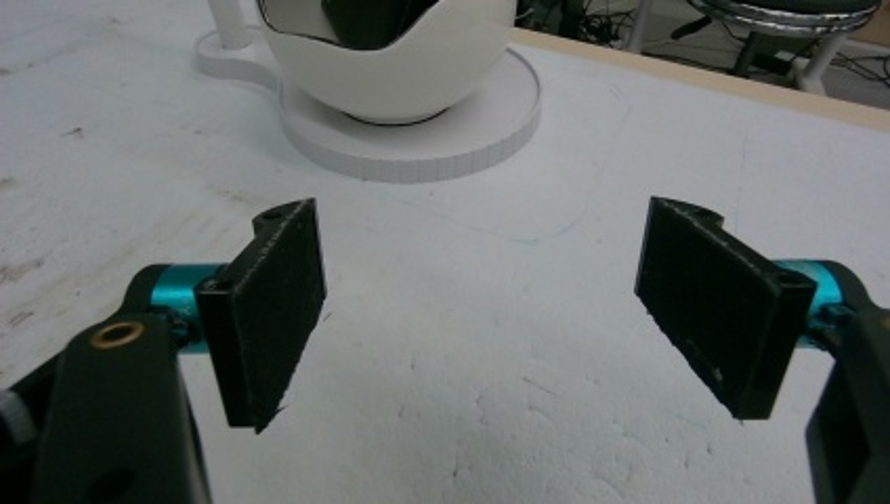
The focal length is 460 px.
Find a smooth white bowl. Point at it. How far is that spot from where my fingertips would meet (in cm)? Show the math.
Where the fingertips would meet: pixel (480, 278), depth ~ 11.2 cm
Smooth white bowl: pixel (393, 85), depth ~ 21.5 cm
Forward = object depth - fingertip depth = 21.5 - 11.2 = 10.3 cm
Right of the fingertips ~ -3.3 cm
Down from the fingertips ~ -8.5 cm
Total distance = sqrt(forward**2 + right**2 + down**2) = sqrt(10.3**2 + (-3.3)**2 + (-8.5)**2) = 13.8 cm
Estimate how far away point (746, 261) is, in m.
0.08
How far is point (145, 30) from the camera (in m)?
0.38
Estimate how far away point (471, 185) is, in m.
0.24
